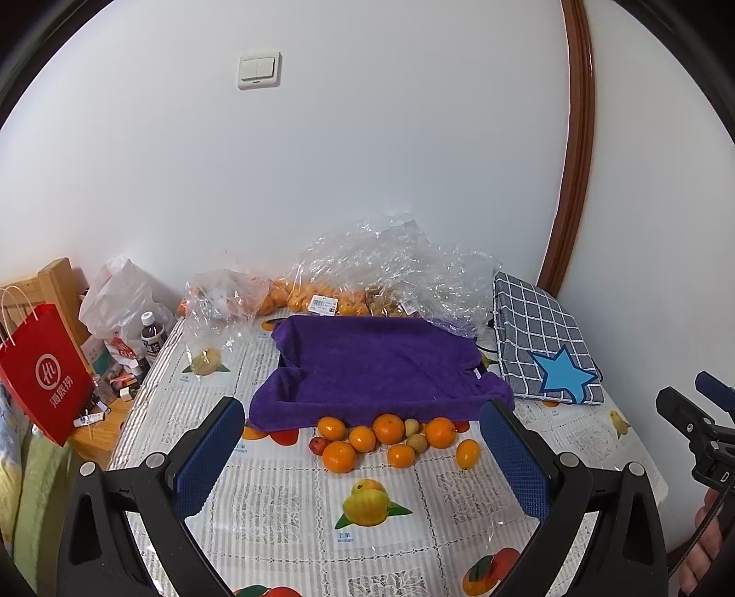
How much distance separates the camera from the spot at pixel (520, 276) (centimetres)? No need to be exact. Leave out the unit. 73
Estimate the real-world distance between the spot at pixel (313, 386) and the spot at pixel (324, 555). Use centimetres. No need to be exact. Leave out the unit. 25
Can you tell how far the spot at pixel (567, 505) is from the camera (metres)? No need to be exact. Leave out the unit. 0.04
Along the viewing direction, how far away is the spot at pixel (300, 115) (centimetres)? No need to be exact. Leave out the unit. 46
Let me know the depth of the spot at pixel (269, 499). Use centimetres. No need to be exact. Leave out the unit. 26
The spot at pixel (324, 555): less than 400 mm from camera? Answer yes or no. Yes.
